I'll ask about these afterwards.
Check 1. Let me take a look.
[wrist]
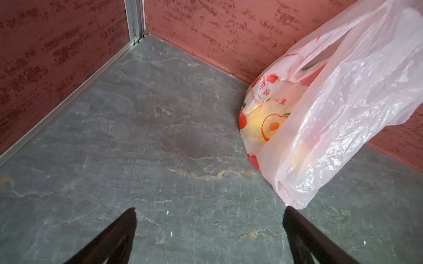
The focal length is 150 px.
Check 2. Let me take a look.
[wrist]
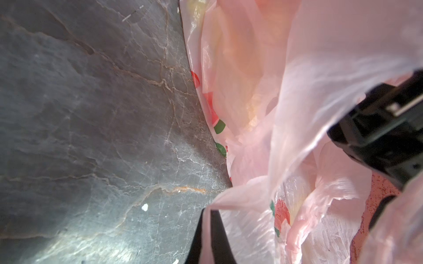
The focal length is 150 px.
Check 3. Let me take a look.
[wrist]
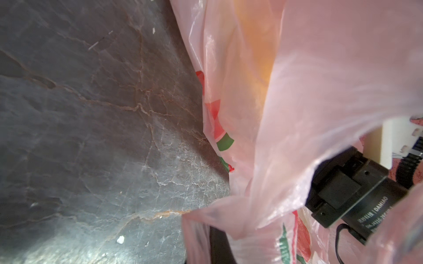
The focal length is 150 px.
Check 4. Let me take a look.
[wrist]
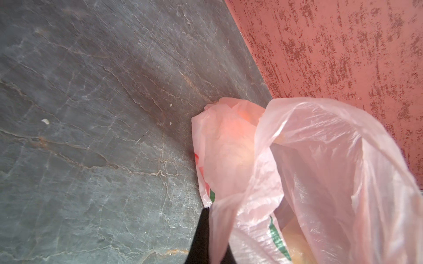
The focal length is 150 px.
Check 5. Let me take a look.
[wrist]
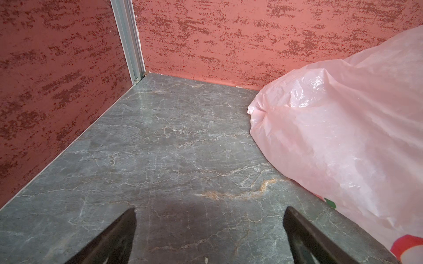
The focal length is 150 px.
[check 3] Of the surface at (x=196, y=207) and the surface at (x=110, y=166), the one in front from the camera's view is the surface at (x=110, y=166).
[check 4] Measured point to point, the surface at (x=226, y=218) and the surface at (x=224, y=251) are 2 cm apart.
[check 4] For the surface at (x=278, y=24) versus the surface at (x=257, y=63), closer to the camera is the surface at (x=278, y=24).
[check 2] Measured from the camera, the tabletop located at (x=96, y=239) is 11 cm away.
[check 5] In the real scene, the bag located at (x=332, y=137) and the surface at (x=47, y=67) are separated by 42 cm, point to point.
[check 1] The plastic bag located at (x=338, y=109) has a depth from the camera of 23 cm.
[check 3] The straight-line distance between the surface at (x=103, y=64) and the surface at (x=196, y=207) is 17 cm.
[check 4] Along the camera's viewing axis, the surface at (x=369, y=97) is 46 cm out.
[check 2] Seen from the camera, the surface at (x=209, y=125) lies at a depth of 19 cm.
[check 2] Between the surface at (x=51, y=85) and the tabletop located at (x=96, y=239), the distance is 10 cm.
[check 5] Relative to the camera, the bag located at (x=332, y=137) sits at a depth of 18 cm.
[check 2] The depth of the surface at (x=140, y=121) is 13 cm.
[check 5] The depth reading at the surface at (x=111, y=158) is 22 cm.
